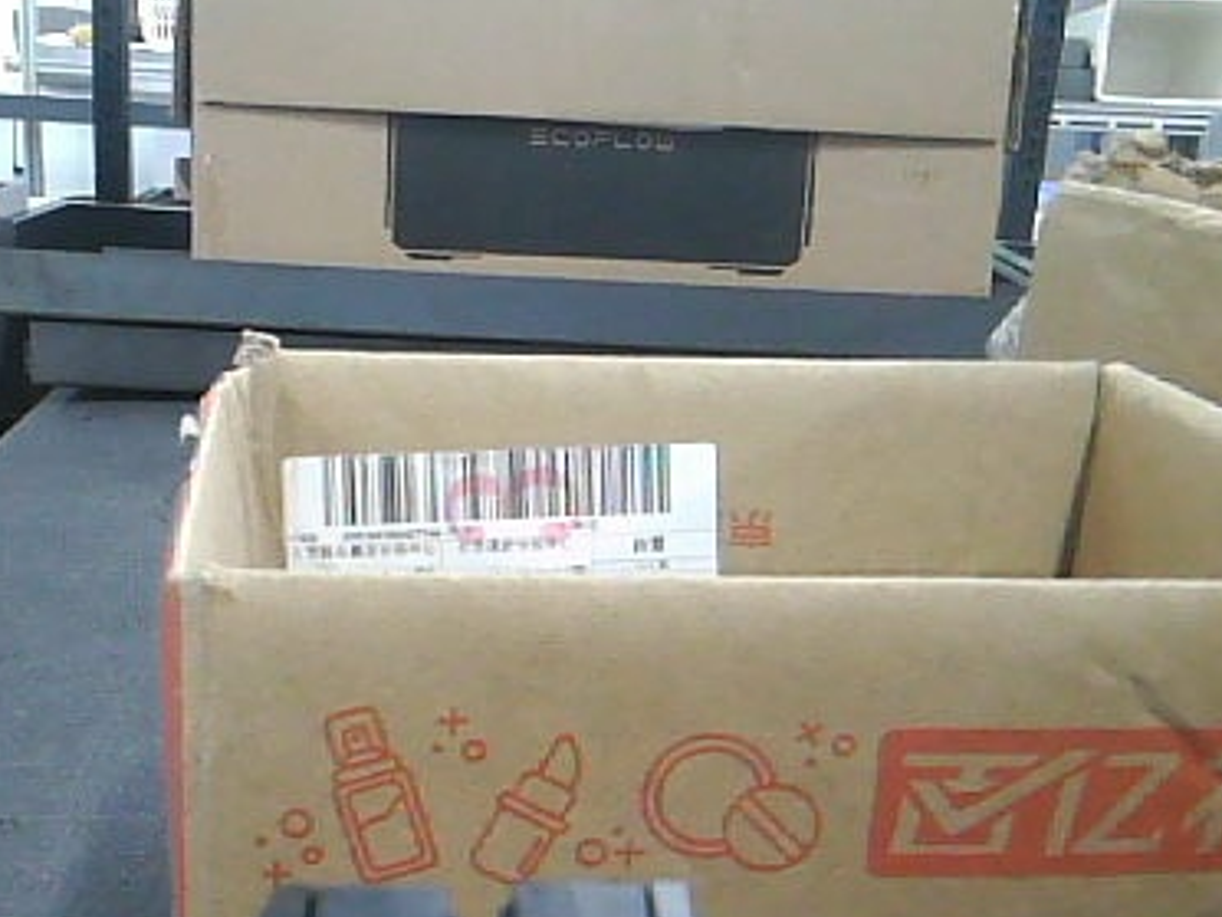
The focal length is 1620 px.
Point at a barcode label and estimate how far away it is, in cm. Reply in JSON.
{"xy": [504, 511], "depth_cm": 34.2}
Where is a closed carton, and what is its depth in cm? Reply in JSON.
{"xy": [602, 57], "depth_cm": 94.8}
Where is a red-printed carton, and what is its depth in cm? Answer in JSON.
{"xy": [845, 902], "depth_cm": 22.5}
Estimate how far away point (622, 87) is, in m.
0.950
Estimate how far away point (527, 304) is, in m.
0.943
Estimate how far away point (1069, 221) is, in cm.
42.7
